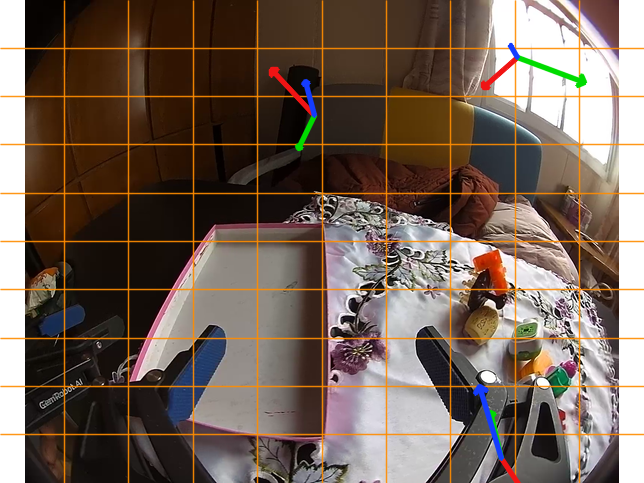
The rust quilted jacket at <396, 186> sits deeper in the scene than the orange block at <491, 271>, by 452 millimetres.
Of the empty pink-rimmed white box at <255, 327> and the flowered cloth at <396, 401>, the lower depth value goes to the flowered cloth.
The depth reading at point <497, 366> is 198 millimetres.
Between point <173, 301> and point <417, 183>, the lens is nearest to point <173, 301>.
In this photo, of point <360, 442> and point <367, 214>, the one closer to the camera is point <360, 442>.
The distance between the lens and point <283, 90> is 1117 millimetres.
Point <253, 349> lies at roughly 218 millimetres from the camera.
